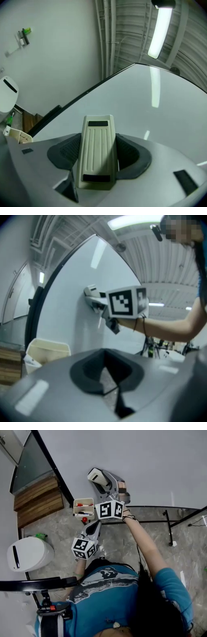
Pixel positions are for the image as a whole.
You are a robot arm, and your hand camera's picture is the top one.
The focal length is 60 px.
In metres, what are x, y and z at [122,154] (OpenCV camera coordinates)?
(0.025, 0.066, 0.065)

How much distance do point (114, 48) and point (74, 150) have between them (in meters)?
1.825

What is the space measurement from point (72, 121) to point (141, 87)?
0.253m

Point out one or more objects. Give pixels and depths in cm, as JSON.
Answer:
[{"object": "ribbed eraser", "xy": [97, 151], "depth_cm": 6.9}, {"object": "whiteboard", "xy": [154, 109], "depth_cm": 13.3}]

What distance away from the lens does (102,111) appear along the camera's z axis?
6.29 inches

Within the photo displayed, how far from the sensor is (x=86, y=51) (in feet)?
4.147

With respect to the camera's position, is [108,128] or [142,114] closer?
[108,128]

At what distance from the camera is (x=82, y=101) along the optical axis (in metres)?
0.201

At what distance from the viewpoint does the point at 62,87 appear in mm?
1407

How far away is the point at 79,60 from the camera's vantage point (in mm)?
1298

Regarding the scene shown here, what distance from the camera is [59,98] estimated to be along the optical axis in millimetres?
1520

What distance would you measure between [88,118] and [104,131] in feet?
0.109

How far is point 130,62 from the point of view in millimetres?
1428

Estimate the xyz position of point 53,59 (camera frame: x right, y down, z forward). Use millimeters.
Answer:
(-995, -917, 859)

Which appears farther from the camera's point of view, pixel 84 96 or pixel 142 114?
pixel 84 96

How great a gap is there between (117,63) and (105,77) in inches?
27.40

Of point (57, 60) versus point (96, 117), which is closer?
point (96, 117)

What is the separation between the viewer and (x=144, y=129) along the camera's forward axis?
0.358 ft
